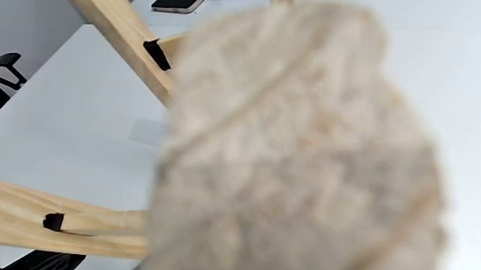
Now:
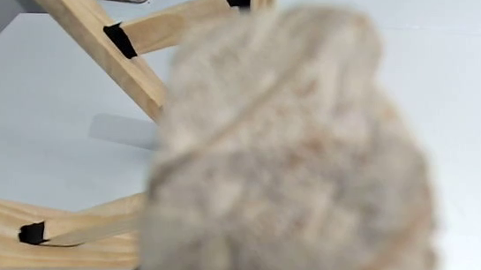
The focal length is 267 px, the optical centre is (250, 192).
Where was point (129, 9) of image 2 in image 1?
[177, 19]
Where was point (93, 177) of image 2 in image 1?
[133, 172]
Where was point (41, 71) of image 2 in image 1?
[96, 75]
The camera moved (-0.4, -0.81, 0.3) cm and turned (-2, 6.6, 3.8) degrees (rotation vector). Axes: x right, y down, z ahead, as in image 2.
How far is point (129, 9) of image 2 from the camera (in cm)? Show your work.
In image 1: (177, 19)
Lens distortion: small
Corrected for the turn = (177, 19) rotated by (2, -6.6, -3.8) degrees = (128, 4)
Parallax in y = 4 - 9 = -5 px, too small to triangulate
Depth by eye ≈ 46.7 cm
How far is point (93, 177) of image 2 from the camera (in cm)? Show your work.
In image 1: (133, 172)
Lens distortion: small
Corrected for the turn = (133, 172) rotated by (2, -6.6, -3.8) degrees = (92, 170)
Parallax in y = 170 - 177 = -7 px, too small to triangulate
Depth by eye ≈ 32.8 cm
